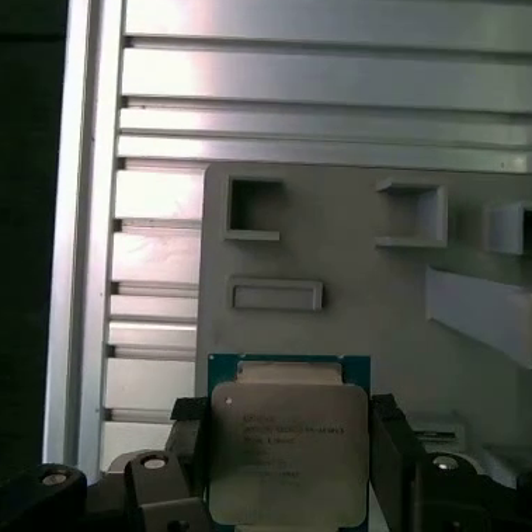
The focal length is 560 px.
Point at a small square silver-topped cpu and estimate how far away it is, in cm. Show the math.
Location: (289, 462)
Edge pixels: (212, 453), (368, 457)
Span in the image = sqrt((368 - 212)^2 + (457 - 453)^2) = 156 px
Real span: about 4.2 cm
Depth = focal length * real span / span in the image = 560 * 4.2 / 156 = 15.1 cm
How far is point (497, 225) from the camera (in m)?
0.334
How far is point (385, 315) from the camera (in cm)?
34.7
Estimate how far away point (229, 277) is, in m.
0.347
